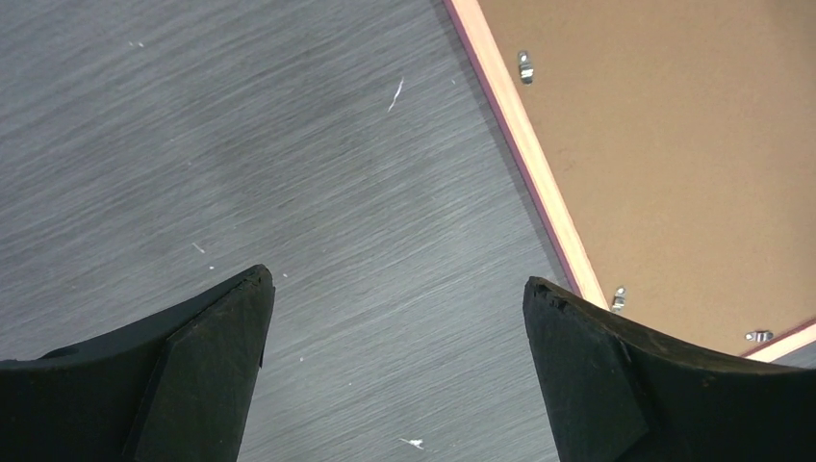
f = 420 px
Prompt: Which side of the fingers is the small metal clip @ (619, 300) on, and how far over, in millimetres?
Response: Right: 180 millimetres.

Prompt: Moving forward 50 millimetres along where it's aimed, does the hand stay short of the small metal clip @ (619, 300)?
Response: Yes.

